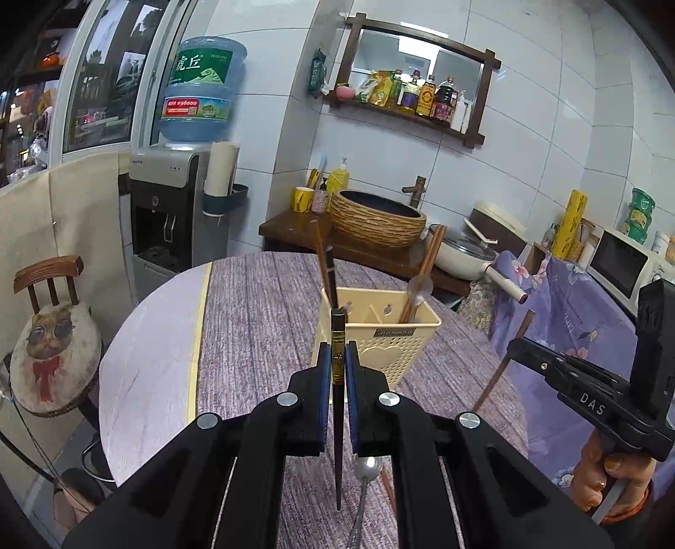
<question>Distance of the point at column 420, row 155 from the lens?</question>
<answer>1073 mm</answer>
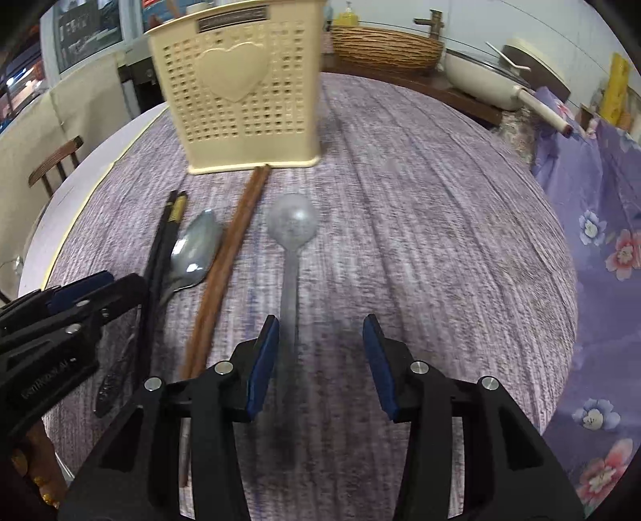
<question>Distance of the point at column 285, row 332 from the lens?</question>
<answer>126 mm</answer>
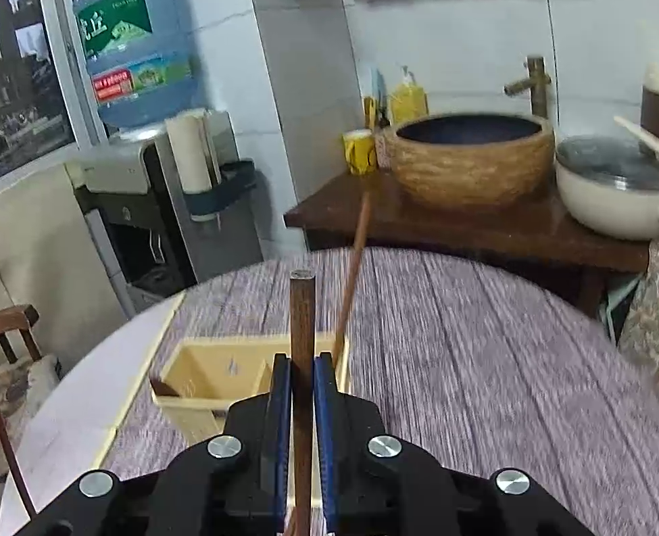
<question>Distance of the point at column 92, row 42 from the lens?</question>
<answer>734 mm</answer>
